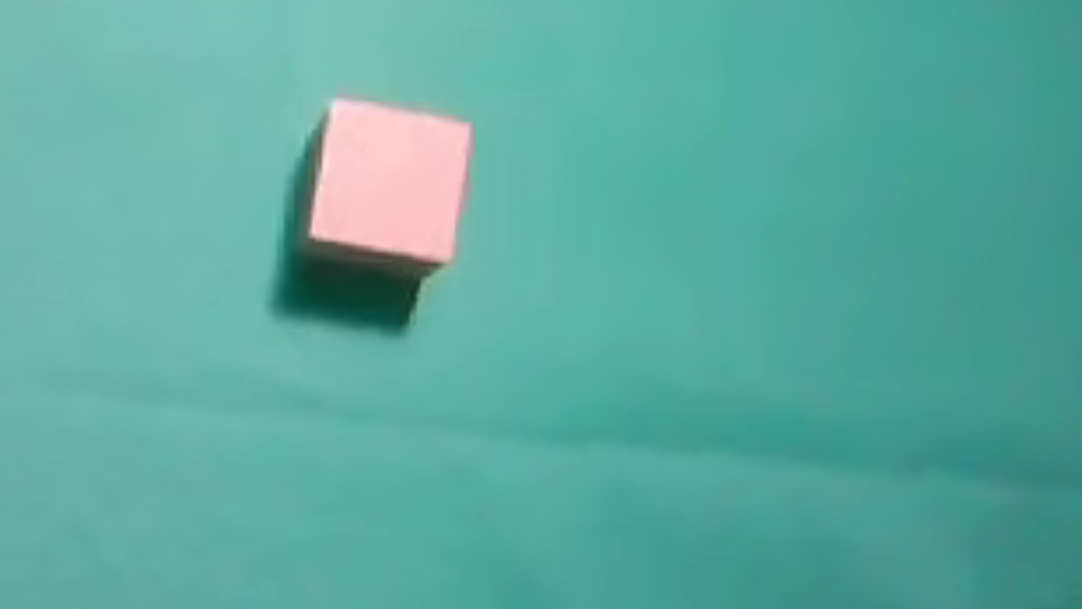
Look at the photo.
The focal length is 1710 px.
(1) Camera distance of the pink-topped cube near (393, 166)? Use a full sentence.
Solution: The pink-topped cube near (393, 166) has a depth from the camera of 0.347 meters.
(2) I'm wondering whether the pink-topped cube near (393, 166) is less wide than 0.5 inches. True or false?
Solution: False
